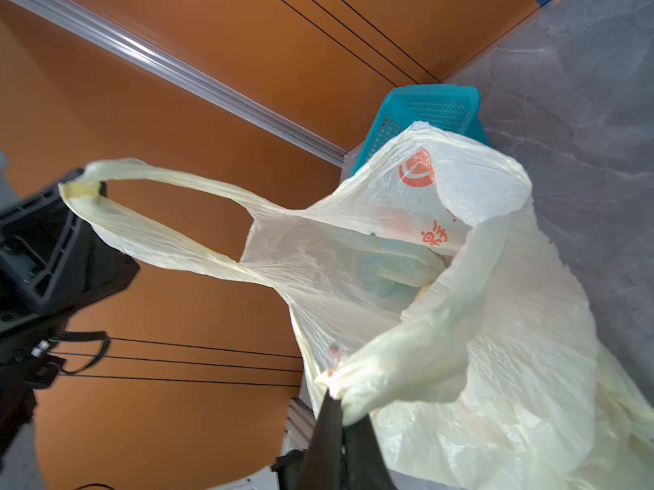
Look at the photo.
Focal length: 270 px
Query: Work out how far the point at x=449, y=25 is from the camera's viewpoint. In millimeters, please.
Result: 491 mm
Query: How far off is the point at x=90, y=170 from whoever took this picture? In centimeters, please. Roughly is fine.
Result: 18 cm
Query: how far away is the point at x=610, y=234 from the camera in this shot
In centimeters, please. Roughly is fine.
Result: 28 cm
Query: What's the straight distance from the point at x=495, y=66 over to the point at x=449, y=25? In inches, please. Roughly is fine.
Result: 5 in
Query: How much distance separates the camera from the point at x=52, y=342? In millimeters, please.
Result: 242 mm
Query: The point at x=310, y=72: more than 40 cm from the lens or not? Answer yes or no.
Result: yes
